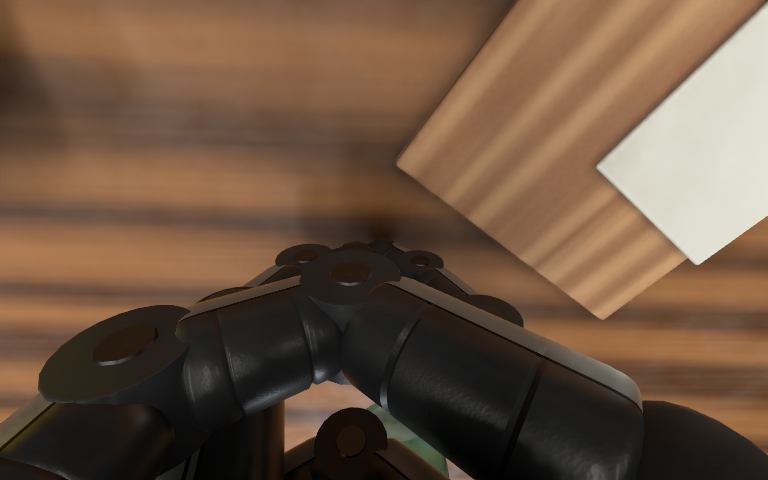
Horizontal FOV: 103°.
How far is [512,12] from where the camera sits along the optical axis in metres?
0.116

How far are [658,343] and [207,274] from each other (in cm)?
29.2

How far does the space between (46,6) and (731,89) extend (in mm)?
278

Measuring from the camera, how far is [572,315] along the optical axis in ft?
0.633

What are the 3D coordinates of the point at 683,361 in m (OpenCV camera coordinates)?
(0.208, 0.085, 0.212)

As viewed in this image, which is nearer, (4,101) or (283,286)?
(283,286)

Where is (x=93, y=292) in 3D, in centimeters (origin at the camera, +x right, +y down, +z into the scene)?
(-17.3, 3.1, 18.2)

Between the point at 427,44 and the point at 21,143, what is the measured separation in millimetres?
193

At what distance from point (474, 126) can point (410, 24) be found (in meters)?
0.049

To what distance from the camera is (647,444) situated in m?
0.038

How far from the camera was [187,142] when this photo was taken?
5.66 inches

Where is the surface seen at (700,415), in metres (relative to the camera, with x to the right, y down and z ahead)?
(0.042, 0.023, 0.041)

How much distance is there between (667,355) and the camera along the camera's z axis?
0.210m

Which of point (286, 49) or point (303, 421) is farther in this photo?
point (303, 421)

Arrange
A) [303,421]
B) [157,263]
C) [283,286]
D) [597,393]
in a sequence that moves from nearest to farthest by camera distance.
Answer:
[597,393] < [283,286] < [157,263] < [303,421]

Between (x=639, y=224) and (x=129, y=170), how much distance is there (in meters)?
0.257

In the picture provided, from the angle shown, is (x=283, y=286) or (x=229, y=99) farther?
(x=229, y=99)

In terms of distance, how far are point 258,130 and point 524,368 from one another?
0.143 meters

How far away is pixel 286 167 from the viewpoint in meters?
0.149

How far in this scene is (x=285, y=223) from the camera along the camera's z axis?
16.3 cm

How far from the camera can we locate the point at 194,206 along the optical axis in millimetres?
158

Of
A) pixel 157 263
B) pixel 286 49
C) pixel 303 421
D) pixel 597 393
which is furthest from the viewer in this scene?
pixel 303 421

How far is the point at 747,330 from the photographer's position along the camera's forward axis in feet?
0.656
